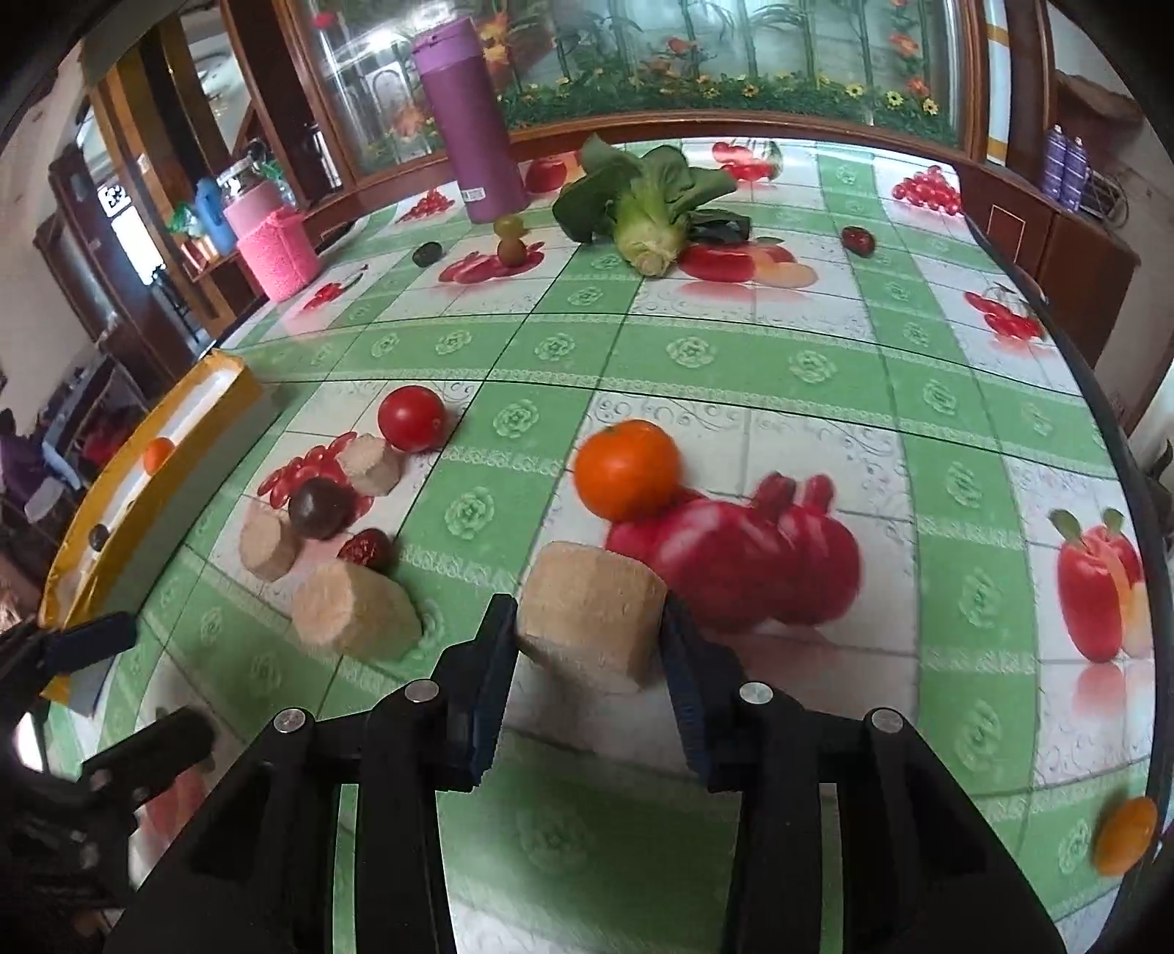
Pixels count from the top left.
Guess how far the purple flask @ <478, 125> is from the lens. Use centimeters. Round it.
Roughly 30cm.
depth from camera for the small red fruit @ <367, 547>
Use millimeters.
Depth: 153mm.
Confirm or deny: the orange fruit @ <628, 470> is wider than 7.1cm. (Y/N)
N
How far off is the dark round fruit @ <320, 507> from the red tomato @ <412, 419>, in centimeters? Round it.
Estimated: 6cm.
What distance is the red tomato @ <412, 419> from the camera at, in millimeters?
Depth: 178mm.
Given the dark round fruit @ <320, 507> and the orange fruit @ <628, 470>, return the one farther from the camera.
That's the dark round fruit.
